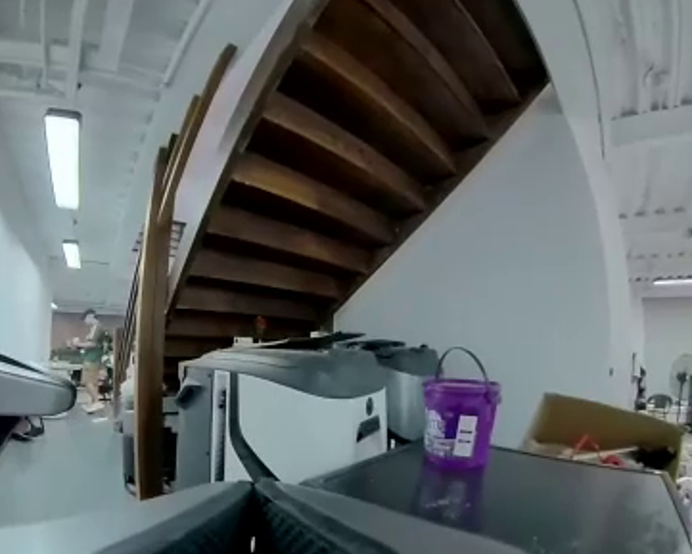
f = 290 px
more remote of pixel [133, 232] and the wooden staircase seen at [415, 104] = pixel [133, 232]
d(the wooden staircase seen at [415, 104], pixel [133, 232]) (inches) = 116.9
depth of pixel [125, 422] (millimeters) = 1391
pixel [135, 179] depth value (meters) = 2.074
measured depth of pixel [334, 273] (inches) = 82.4
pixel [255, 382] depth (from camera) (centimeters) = 69.5
